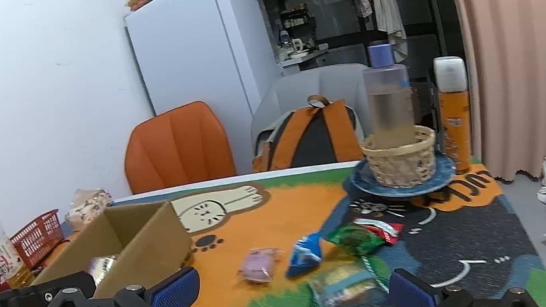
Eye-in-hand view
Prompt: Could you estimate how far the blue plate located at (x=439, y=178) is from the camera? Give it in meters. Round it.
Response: 0.39

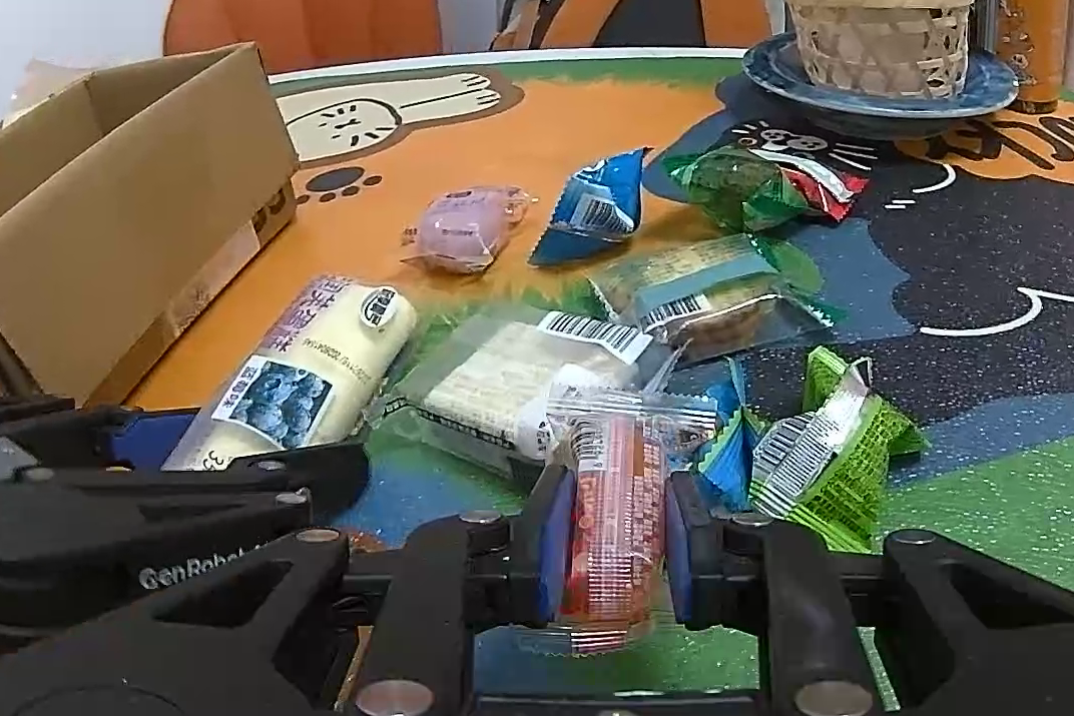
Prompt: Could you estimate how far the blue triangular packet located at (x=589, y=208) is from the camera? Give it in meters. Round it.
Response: 0.30

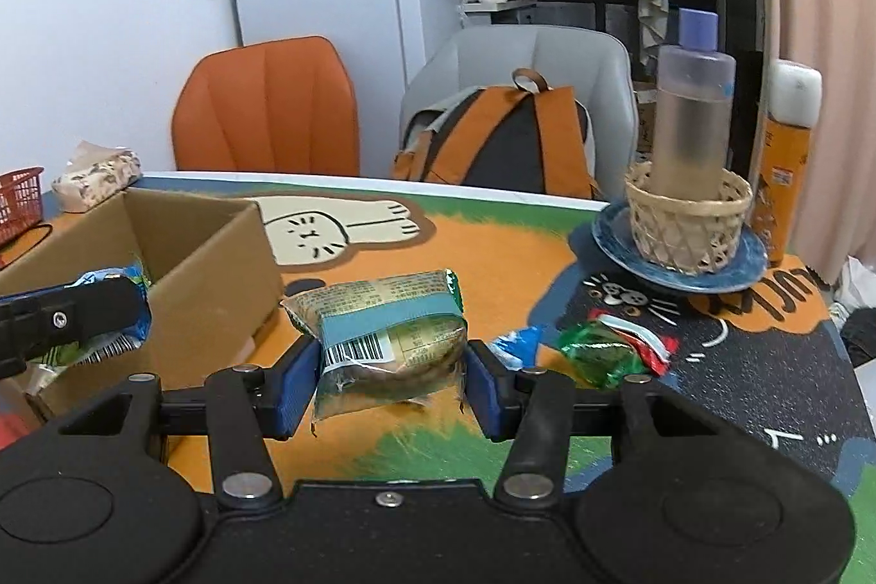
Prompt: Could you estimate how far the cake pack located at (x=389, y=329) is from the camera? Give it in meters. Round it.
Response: 0.14

